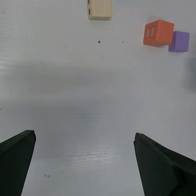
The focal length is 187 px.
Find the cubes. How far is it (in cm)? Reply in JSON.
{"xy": [158, 33], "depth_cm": 26.0}
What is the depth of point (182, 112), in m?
0.347
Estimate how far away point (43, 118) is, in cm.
24.7
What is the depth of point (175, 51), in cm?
30.7
